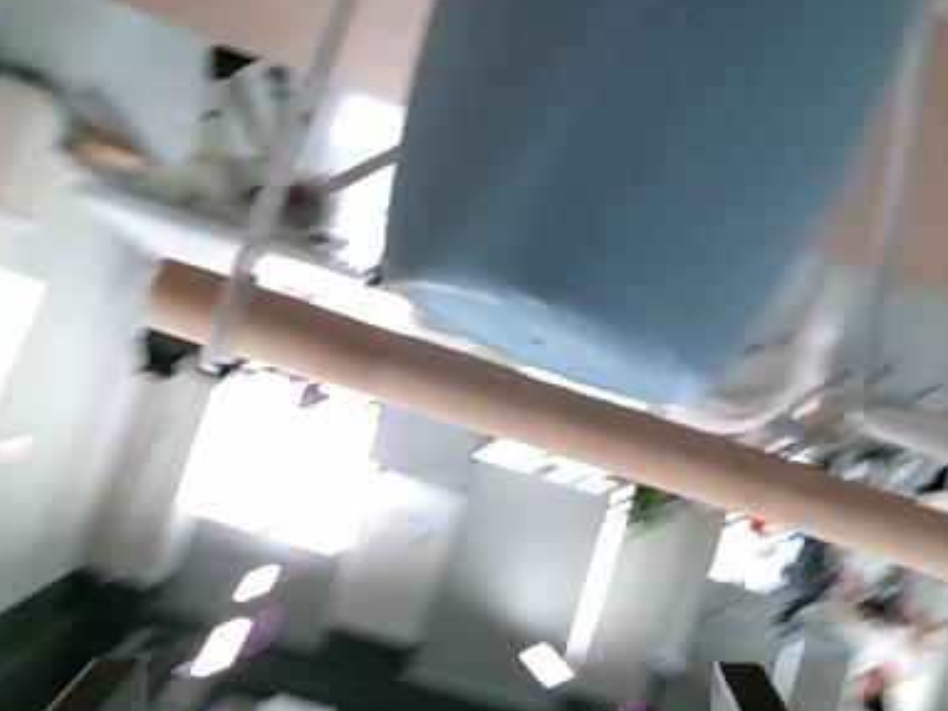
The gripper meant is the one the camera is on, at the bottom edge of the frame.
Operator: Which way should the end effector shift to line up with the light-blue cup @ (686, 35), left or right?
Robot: Right
